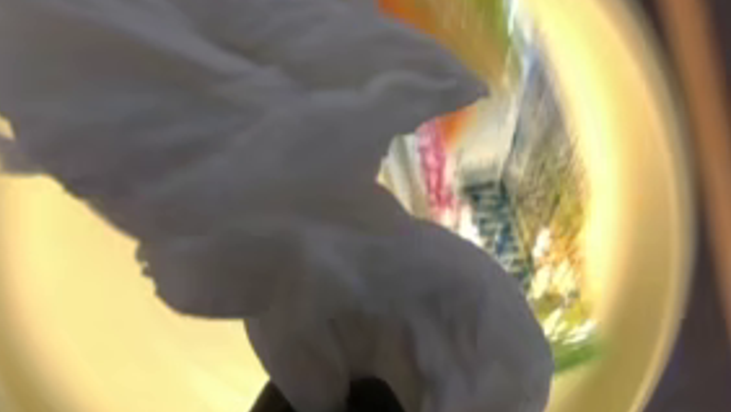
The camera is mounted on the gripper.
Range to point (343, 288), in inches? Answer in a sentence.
From the lens, point (343, 288) is about 4.1 inches away.
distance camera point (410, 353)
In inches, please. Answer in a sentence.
The range from the camera to point (410, 353) is 4.0 inches.
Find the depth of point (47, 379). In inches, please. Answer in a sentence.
Point (47, 379) lies at roughly 8.0 inches from the camera.
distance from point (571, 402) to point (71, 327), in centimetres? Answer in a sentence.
Point (71, 327) lies at a distance from point (571, 402) of about 13.2 centimetres.
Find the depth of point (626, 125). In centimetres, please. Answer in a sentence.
From the lens, point (626, 125) is about 23.2 centimetres away.
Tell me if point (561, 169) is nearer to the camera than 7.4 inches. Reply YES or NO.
NO
